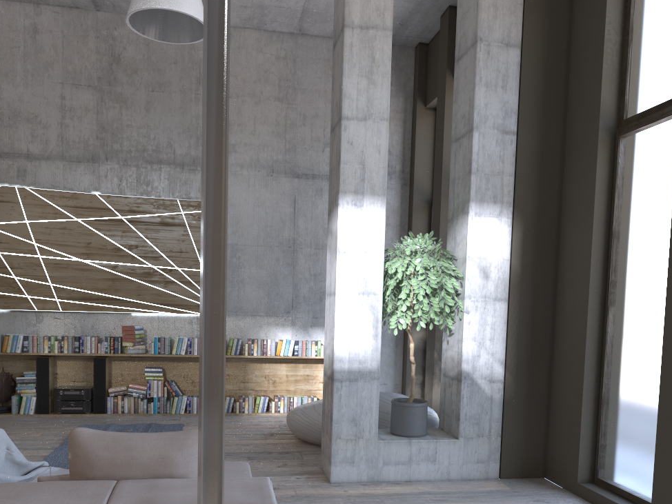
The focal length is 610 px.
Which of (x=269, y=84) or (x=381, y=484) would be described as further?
(x=269, y=84)

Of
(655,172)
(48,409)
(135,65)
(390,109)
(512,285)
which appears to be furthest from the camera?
(390,109)

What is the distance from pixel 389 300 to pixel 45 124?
17.6ft

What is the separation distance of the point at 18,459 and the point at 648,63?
5.77m

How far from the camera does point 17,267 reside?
7.54 m

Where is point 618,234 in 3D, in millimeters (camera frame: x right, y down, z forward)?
(2271, -132, 4947)

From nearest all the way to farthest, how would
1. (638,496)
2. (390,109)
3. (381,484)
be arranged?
(638,496)
(381,484)
(390,109)

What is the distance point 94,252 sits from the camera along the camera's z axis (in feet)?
25.8

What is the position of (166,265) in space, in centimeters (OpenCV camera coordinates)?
(-224, 19, 808)

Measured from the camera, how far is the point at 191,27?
358 cm

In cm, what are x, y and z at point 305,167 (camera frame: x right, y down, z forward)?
(-42, -113, 856)

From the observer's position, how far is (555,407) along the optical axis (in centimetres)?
525

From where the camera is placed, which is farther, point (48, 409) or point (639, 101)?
point (48, 409)

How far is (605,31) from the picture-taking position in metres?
5.11

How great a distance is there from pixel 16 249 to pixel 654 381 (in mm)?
7088

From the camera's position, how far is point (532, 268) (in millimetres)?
5403

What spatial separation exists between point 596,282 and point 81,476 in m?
4.14

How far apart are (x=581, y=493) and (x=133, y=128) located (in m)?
6.78

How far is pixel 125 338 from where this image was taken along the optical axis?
7639 millimetres

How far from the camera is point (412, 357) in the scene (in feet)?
17.5

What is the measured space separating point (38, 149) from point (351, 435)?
563cm

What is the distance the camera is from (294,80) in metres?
8.63

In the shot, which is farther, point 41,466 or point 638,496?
point 41,466
